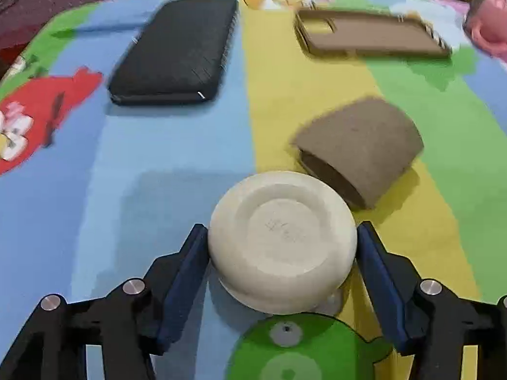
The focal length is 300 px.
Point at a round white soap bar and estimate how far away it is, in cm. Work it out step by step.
Position in the image: (282, 233)
Opposite edges: (208, 242), (356, 242)
Apparent size = 356 - 208 = 148 px
Actual size ≈ 5.5 cm
Depth = focal length × actual size / apparent size = 300 × 5.5 / 148 = 11.1 cm
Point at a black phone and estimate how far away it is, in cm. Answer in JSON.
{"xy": [174, 62], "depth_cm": 19.3}
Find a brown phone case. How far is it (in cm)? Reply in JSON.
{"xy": [325, 32], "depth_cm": 25.1}
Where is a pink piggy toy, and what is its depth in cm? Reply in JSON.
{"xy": [494, 23], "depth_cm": 26.4}
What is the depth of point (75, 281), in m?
0.105
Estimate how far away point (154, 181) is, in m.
0.145
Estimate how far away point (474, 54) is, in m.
0.269
